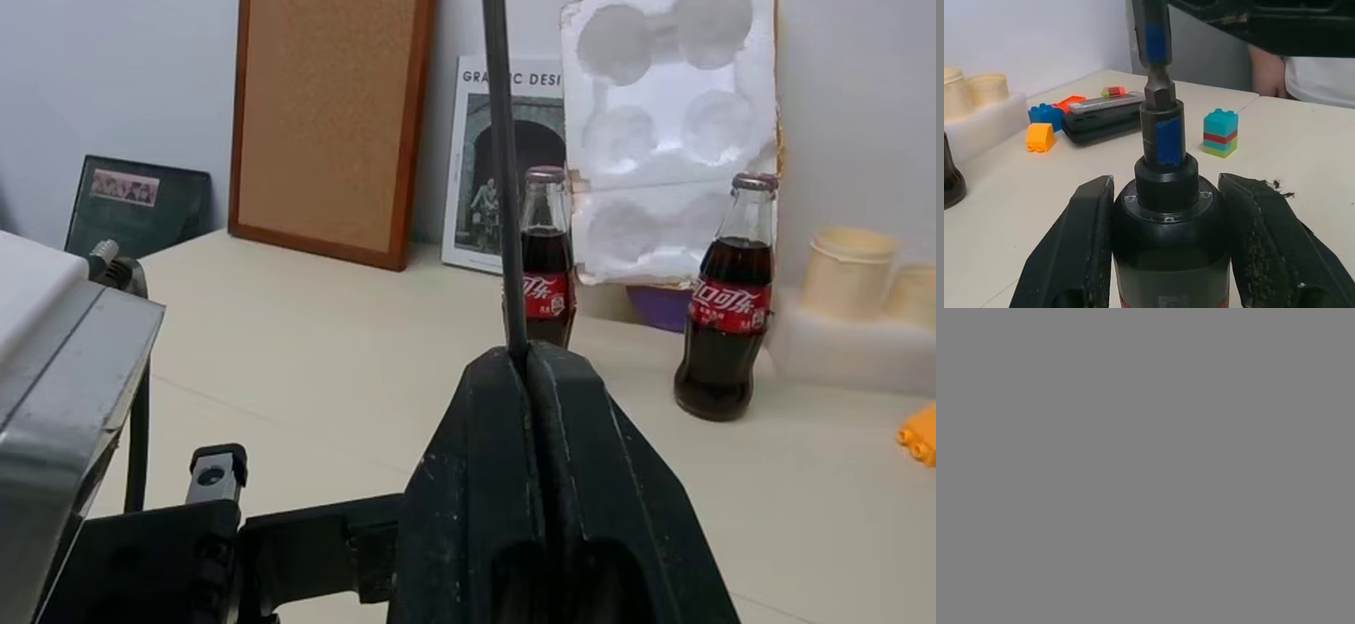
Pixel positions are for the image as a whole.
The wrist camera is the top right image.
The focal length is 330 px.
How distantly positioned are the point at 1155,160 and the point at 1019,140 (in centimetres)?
47.6

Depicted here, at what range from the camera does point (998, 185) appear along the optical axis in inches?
15.80

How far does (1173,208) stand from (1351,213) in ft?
1.004

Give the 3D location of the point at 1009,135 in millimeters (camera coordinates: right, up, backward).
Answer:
(-221, 29, -522)

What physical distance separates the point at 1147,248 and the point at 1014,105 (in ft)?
1.666

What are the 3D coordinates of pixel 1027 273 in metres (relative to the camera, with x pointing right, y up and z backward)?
(-0.023, -0.023, -0.063)

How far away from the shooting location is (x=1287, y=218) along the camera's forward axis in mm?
69

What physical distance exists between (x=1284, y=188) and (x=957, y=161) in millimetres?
420

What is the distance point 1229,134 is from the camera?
0.408 m

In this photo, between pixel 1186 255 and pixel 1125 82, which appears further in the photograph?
pixel 1125 82

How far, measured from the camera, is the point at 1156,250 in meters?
0.079

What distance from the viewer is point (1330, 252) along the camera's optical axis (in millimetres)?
63

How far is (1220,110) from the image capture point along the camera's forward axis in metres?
0.421

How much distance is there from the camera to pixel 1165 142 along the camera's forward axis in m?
0.079

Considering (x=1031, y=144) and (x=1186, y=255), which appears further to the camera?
(x=1031, y=144)

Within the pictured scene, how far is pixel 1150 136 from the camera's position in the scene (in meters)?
0.079

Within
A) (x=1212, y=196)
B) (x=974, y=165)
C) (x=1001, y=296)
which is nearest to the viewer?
(x=1212, y=196)

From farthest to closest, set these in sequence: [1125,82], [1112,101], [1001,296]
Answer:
[1125,82] → [1112,101] → [1001,296]

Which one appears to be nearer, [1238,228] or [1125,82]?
[1238,228]

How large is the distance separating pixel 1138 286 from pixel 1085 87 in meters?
0.688

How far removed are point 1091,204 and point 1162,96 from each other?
30 mm

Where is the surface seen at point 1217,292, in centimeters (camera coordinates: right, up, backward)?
(1.8, -3.7, -8.8)

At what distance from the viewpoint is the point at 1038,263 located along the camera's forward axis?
0.064m
